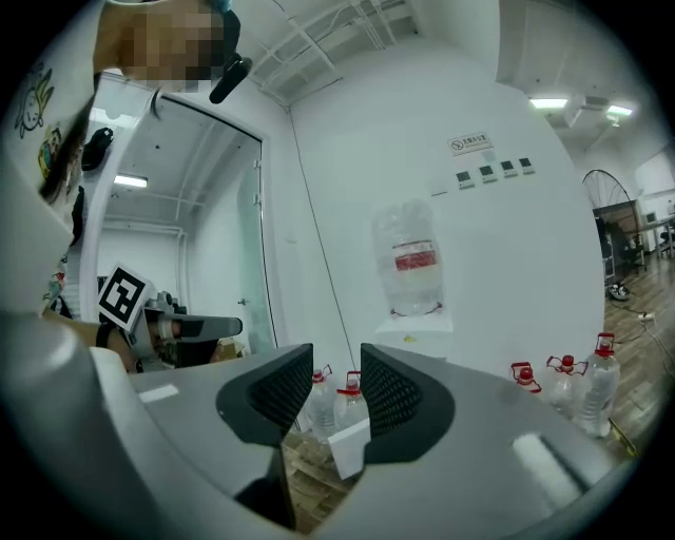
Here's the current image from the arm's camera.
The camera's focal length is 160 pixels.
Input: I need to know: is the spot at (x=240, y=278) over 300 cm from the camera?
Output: Nope
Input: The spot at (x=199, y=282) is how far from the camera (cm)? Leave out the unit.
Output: 271.0
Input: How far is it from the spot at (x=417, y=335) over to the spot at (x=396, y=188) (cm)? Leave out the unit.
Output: 76.6
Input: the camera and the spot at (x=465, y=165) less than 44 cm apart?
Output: Nope
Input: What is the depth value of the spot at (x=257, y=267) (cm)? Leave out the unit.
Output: 99.7
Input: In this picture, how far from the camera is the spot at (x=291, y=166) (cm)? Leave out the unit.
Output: 127.0
